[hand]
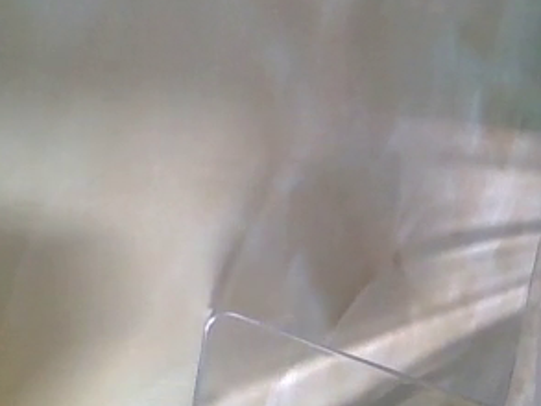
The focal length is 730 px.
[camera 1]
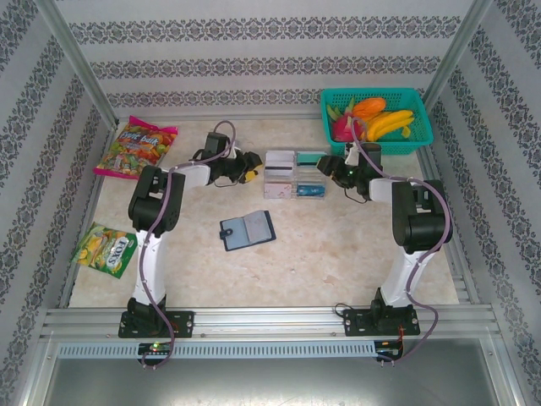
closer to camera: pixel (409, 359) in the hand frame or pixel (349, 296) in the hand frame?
Pixel (349, 296) in the hand frame.
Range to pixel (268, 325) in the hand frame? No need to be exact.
Approximately 14 centimetres.
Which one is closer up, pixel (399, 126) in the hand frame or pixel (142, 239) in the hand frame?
Pixel (142, 239) in the hand frame.
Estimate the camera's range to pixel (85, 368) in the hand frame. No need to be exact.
Approximately 11 centimetres.
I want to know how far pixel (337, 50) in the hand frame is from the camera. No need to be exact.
Approximately 14 centimetres.
